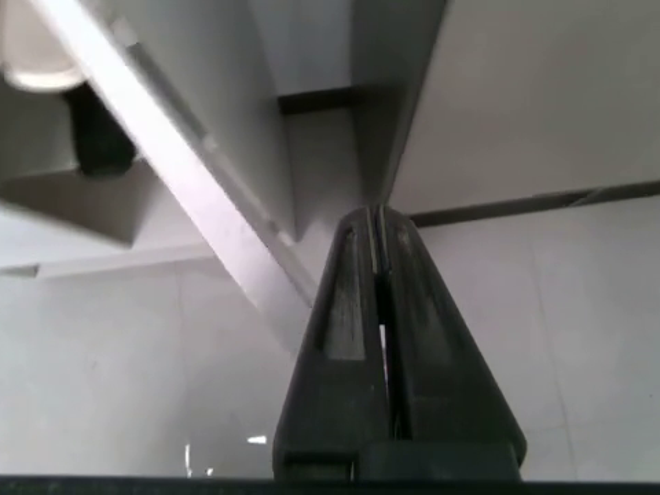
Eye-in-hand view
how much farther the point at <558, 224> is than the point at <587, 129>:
49.0 cm.
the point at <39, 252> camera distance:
73.7 cm.
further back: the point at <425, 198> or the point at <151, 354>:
The point at <151, 354>.
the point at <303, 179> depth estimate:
106.5 cm.
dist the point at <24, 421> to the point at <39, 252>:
50.8 cm.
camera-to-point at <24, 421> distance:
100.8 cm.
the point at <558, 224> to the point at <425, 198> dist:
49.2 cm.
